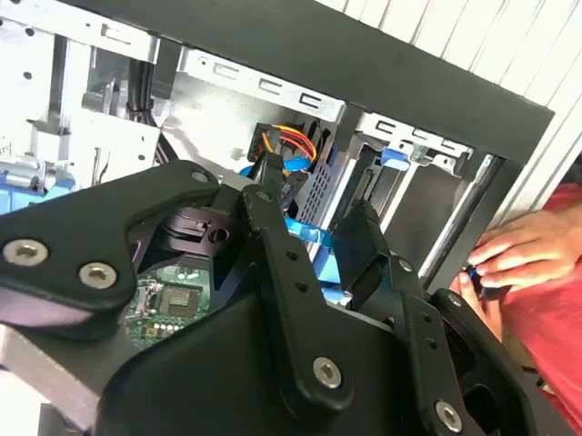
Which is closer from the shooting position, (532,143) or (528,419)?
(528,419)

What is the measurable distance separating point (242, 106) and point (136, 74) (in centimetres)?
16.7

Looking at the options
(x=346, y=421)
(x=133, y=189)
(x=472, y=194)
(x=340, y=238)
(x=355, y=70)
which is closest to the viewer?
(x=346, y=421)

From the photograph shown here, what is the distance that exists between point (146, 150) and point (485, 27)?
1.208 feet

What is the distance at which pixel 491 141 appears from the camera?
0.218 metres

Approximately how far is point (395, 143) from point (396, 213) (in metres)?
0.129

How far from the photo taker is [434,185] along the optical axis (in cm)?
29.2

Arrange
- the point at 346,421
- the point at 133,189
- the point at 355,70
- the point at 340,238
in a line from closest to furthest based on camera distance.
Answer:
the point at 346,421 < the point at 133,189 < the point at 340,238 < the point at 355,70

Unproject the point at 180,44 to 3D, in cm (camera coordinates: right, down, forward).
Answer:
(-4.9, -7.7, 16.1)

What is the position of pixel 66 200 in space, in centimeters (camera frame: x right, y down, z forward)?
(-4.7, -0.3, 7.5)

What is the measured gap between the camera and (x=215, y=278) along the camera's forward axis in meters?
0.112

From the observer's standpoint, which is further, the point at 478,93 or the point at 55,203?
the point at 478,93

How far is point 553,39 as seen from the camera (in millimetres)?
390

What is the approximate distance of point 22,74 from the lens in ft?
0.519

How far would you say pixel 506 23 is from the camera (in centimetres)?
37.1

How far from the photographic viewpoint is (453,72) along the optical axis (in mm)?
192

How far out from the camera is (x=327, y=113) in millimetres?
191

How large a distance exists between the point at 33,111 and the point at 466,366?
0.660 ft

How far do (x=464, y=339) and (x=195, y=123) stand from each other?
30.3 cm

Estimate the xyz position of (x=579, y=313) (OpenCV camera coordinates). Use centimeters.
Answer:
(52.2, 17.5, 64.1)

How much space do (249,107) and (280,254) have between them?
0.937 feet

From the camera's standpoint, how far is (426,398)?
67mm

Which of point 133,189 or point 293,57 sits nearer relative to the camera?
point 133,189
